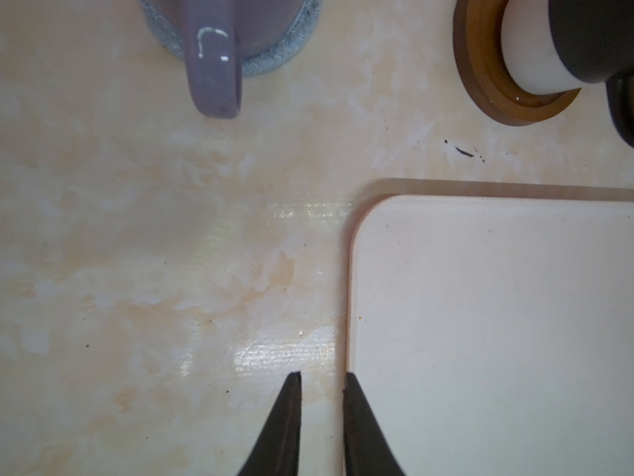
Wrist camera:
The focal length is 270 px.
Give an estimate of the distance between the brown coaster at pixel 478,82 and pixel 533,246. The distance is about 4.9 inches.
Kindly provide the distance between pixel 255,233 and pixel 226,308. Best guess: 1.8 inches.
Pixel 300,108 to pixel 294,249, how far? Best guess: 3.2 inches.
Which has the larger distance to the camera, pixel 149,413 or pixel 533,246? The farther one is pixel 533,246.
Please tell me the depth of the brown coaster at pixel 478,82 as seen from the camera. 6.7 inches, roughly.
Give the depth of pixel 294,249 relative to the camera. 6.7 inches.
What's the distance between pixel 149,413 and pixel 439,293? The distance is about 7.9 inches.
